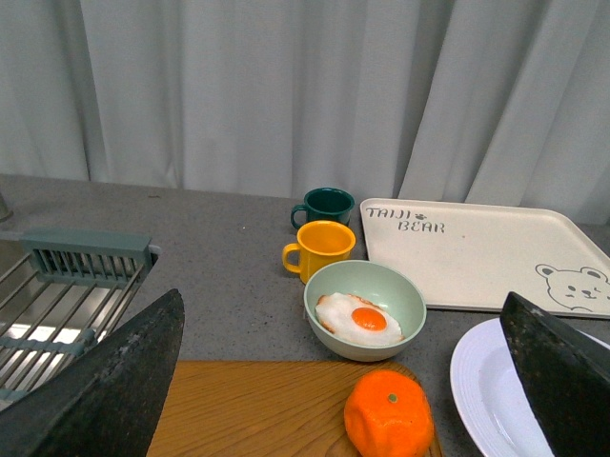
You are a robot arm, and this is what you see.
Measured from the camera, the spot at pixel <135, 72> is 615 mm away.
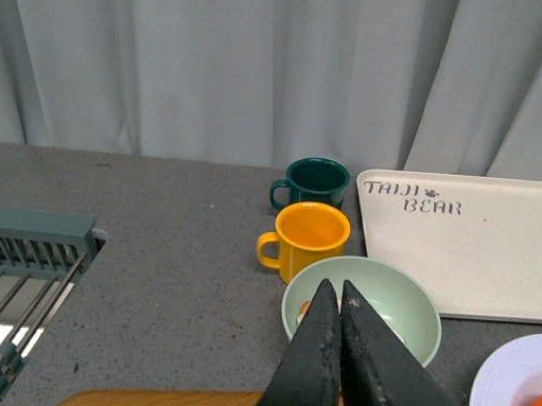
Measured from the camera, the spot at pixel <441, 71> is 530 mm away.
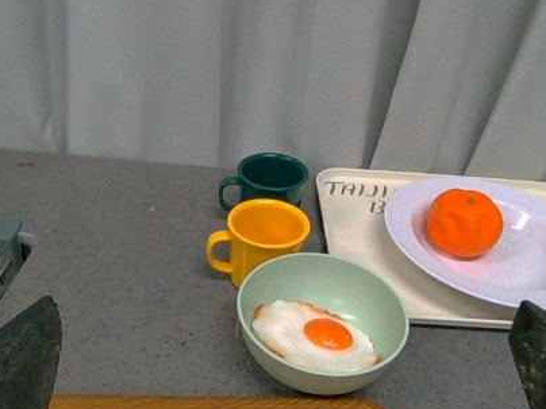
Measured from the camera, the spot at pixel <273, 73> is 661 mm away.
